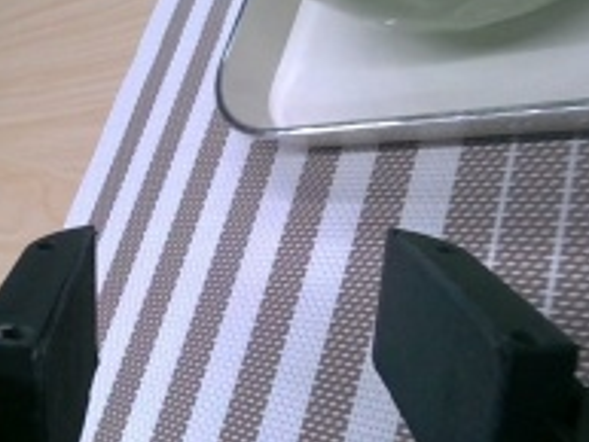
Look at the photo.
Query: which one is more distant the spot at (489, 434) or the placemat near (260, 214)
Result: The placemat near (260, 214)
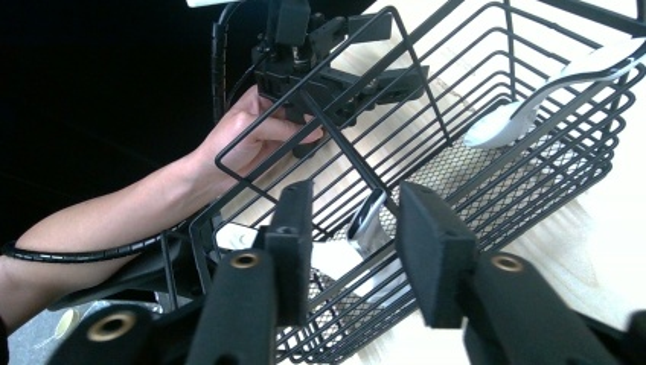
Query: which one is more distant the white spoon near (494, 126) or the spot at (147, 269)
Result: The spot at (147, 269)
